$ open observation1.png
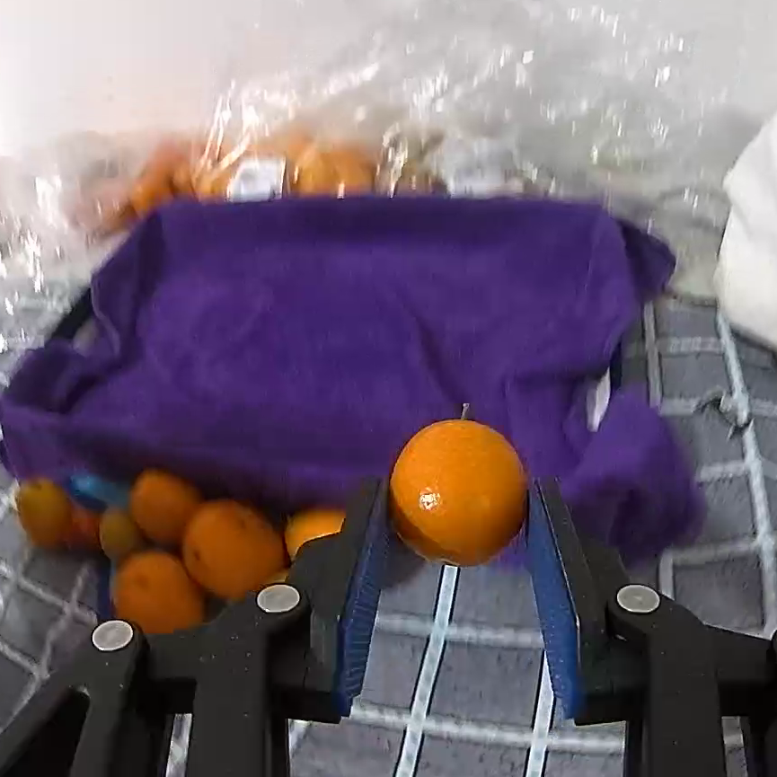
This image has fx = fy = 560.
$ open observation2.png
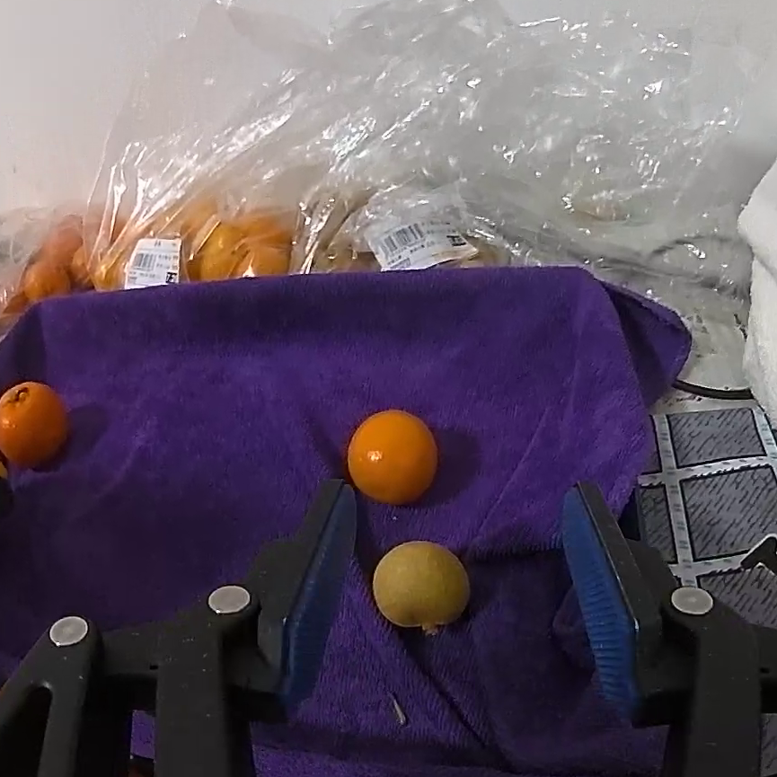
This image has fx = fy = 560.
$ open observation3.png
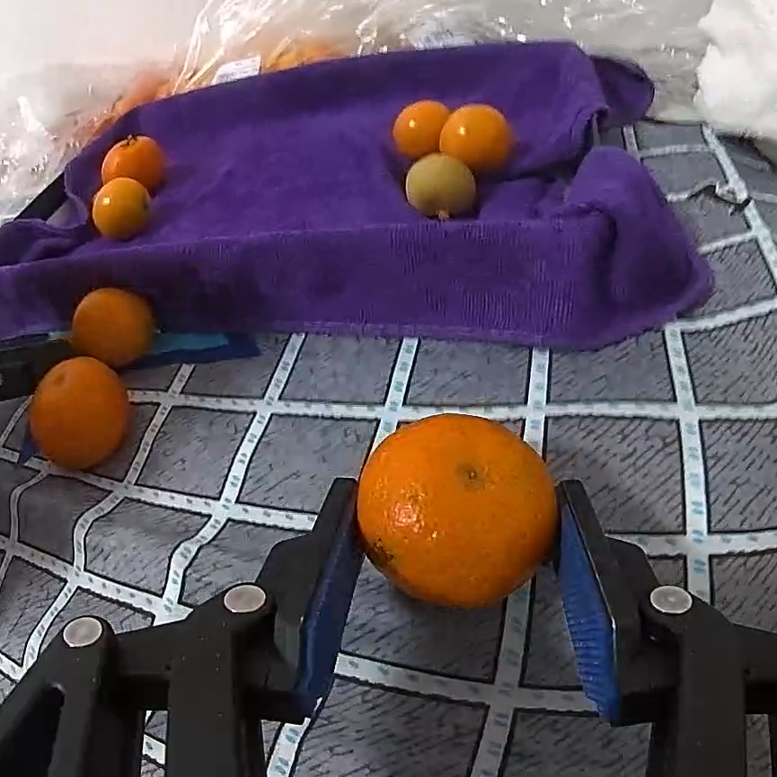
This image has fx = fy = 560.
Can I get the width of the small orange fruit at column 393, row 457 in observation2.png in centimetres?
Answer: The real width of the small orange fruit at column 393, row 457 in observation2.png is roughly 3.2 centimetres.
